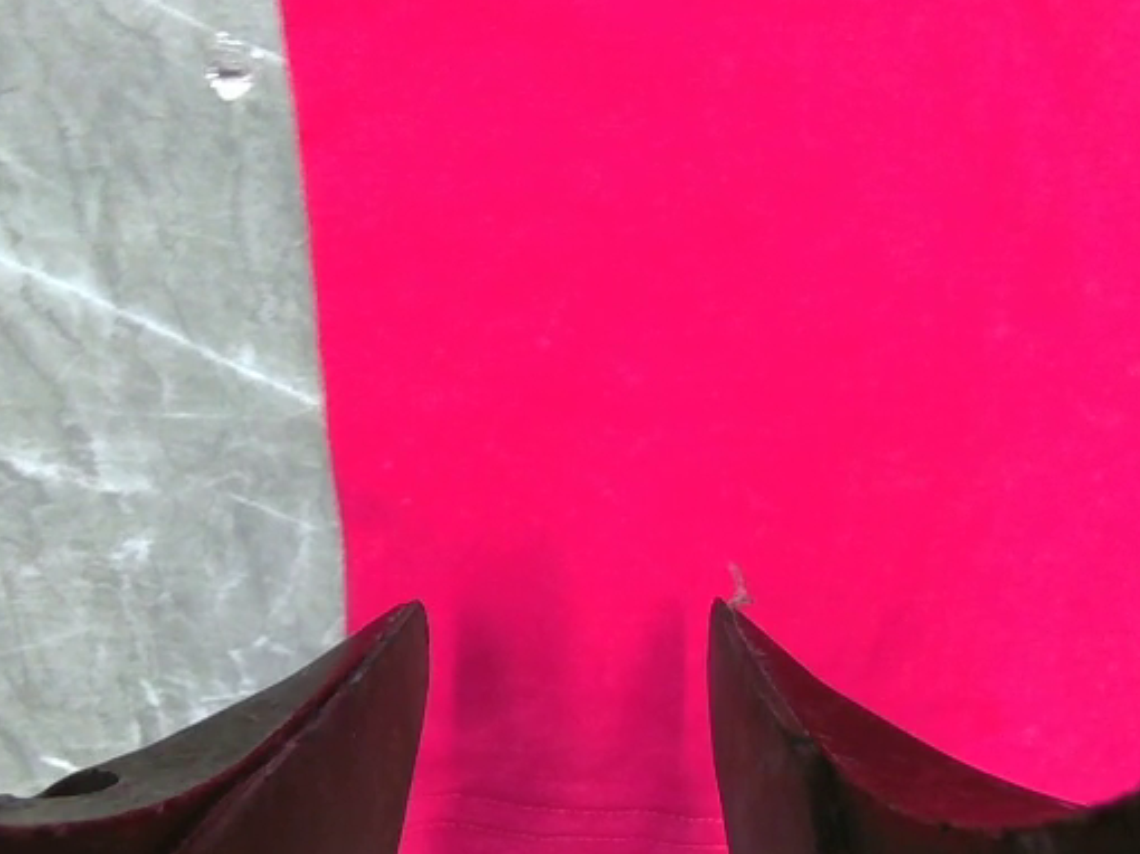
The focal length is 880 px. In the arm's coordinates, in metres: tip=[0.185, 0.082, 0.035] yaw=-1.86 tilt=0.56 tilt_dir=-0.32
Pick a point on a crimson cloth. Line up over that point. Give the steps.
Crimson cloth: pixel (877, 300)
Spot straight below the gripper: (566, 567)
Gap right in the image ≈ 0.056 m
Gap up in the image ≈ 0.052 m
Image right, in the arm's axes = (cos(yaw), sin(yaw)) = (cos(-1.86), sin(-1.86)) = (-0.285, -0.958)
Image up, in the arm's axes = (-sin(yaw), cos(yaw)) = (0.958, -0.285)
Move = gap right × image right + gap up × image up = 0.056 × (-0.285, -0.958) + 0.052 × (0.958, -0.285) = (0.034, -0.068) m
Target = tip + move = (0.185, 0.082) + (0.034, -0.068) = (0.219, 0.014) m
Length of the move = √(0.034² + (-0.068)²) = 0.076 m
Lined up to begin with (within 0.02 m)? 0.076 ≥ 0.02, so no
